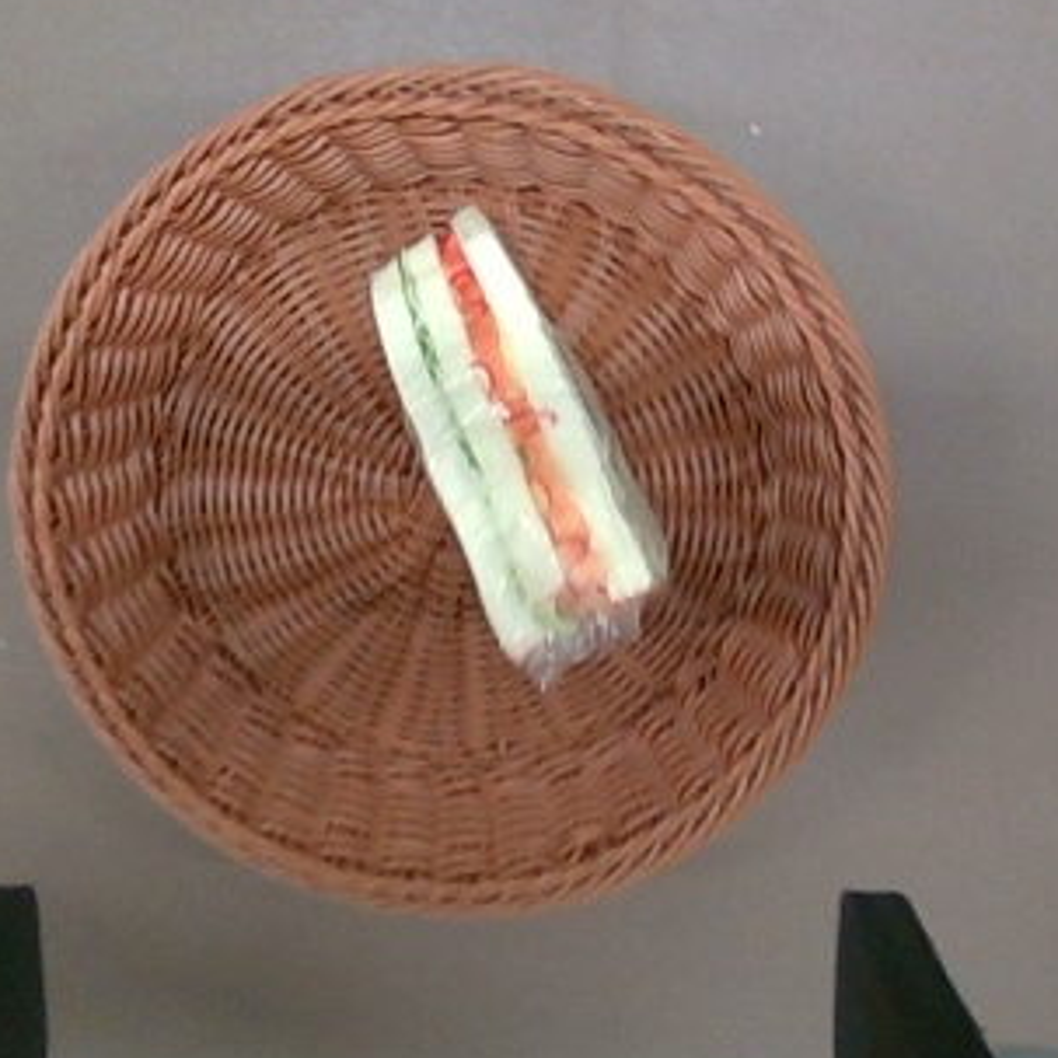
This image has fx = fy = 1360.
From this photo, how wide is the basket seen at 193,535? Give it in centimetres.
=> Maybe 29.2 cm.
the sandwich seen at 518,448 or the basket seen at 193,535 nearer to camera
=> It's the sandwich.
